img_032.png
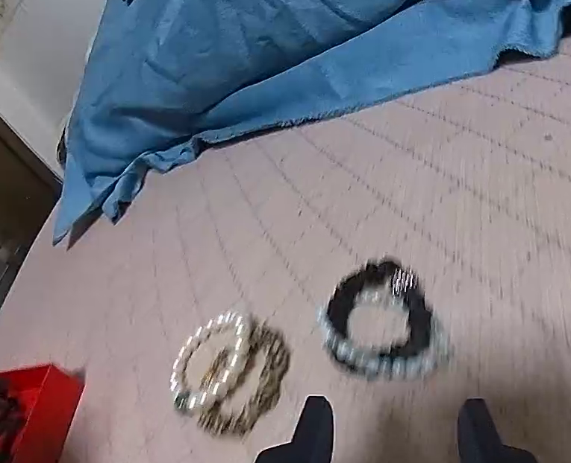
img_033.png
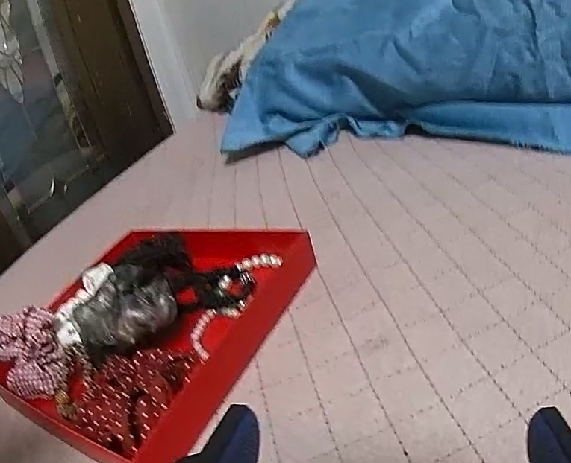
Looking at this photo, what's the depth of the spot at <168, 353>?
11.9 inches
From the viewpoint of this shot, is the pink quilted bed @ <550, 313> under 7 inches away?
No
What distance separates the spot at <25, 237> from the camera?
42.0 inches
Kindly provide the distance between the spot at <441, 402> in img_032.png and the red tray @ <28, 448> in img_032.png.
12.1 inches
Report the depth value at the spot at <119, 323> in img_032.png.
14.7 inches
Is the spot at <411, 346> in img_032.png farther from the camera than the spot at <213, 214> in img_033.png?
No
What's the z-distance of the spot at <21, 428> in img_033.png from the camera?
12.9 inches
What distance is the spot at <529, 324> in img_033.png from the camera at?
10.4 inches
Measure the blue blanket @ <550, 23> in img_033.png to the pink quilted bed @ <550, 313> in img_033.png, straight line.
15.4 inches
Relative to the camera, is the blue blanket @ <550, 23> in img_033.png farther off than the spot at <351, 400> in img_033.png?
Yes
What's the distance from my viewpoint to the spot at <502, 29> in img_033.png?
19.3 inches
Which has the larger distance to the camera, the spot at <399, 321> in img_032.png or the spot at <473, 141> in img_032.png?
The spot at <473, 141> in img_032.png
